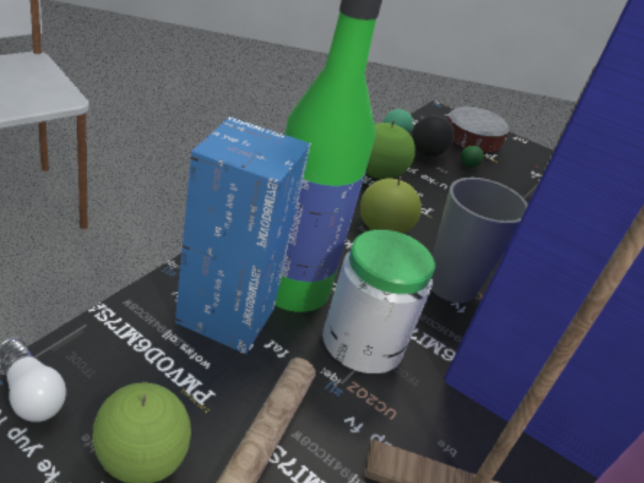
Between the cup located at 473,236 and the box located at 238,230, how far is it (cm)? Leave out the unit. 24.7
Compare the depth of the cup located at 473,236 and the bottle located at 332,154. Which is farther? cup
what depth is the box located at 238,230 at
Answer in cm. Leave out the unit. 50.9
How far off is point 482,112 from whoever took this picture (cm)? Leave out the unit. 100.8
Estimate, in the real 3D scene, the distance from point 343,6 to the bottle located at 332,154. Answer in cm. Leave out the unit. 11.4
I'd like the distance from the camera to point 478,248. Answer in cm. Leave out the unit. 65.0
